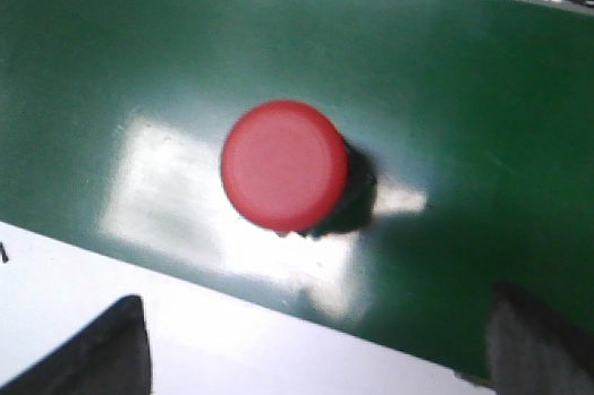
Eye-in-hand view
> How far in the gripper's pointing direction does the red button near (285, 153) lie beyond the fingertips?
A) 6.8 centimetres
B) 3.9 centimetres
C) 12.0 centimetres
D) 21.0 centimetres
B)
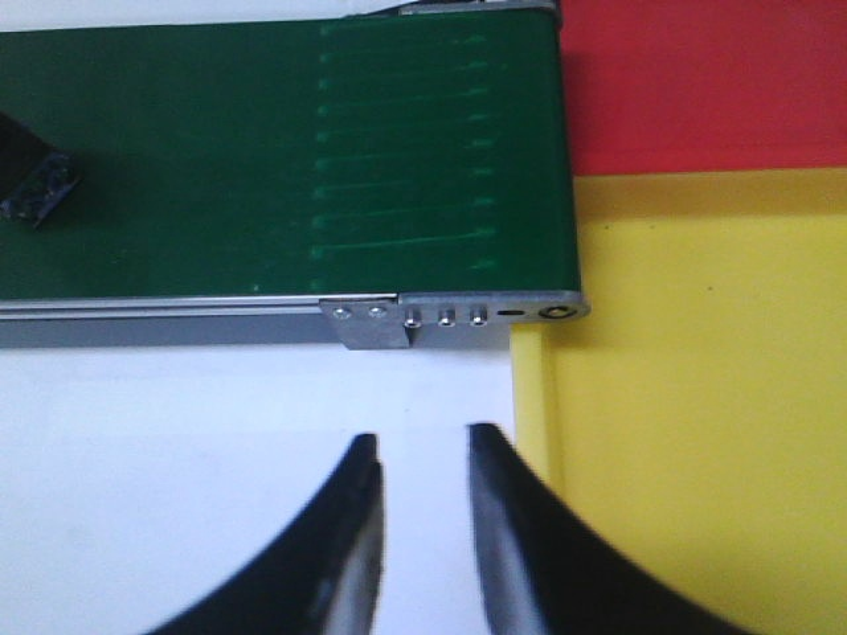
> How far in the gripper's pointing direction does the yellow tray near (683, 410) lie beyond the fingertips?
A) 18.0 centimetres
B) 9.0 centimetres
A)
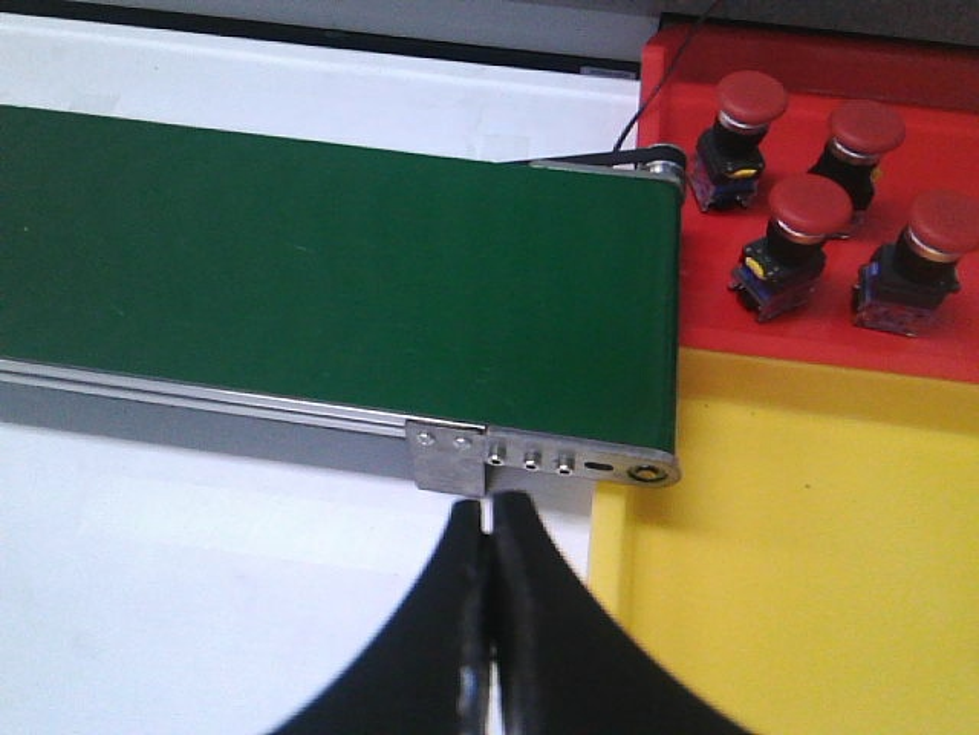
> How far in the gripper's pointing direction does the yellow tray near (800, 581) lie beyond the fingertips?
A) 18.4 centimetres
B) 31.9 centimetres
A)
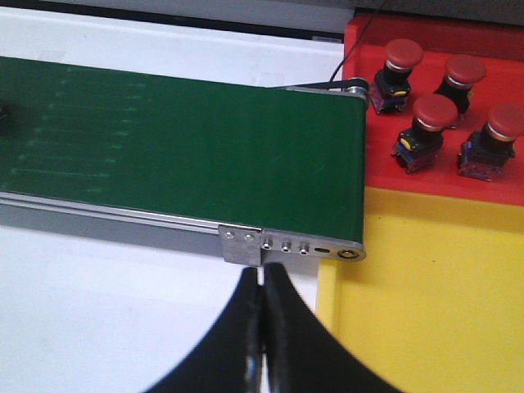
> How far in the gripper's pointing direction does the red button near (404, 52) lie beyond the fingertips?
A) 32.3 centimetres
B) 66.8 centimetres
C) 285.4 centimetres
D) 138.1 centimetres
A)
